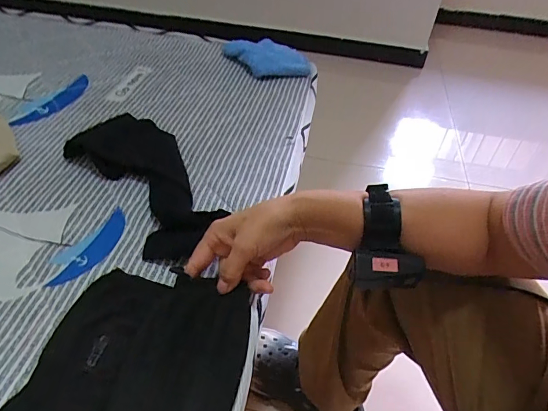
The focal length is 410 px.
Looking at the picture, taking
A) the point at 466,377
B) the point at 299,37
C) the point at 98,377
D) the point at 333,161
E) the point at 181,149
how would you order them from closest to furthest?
the point at 98,377
the point at 466,377
the point at 181,149
the point at 333,161
the point at 299,37

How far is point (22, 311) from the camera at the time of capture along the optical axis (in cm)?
39.1

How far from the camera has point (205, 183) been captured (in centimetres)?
53.1

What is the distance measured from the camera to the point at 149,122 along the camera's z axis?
0.581m

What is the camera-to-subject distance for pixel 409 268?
0.394 meters

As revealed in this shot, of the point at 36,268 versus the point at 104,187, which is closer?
the point at 36,268

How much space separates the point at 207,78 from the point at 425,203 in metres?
0.491

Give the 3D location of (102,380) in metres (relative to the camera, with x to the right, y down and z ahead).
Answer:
(-0.145, 0.147, 0.343)

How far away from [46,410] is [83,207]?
23.7 centimetres

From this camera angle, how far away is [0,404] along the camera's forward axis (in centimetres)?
33.1

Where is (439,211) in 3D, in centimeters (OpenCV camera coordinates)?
(16.1, 0.6, 39.6)

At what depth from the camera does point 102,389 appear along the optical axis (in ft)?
1.107

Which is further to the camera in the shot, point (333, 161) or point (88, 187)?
point (333, 161)

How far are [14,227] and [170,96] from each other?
0.333 metres

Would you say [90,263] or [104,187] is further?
[104,187]

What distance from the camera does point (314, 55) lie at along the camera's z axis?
211.0 centimetres

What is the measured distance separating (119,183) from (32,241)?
118 millimetres

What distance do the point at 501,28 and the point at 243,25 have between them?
5.081 feet

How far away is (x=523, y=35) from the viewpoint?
214.5 centimetres

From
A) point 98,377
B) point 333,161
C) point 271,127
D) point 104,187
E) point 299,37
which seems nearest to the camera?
point 98,377

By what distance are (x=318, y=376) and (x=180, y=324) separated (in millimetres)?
328

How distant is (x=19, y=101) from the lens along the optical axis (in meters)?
0.656

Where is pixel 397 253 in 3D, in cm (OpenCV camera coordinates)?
(11.8, 4.6, 39.0)
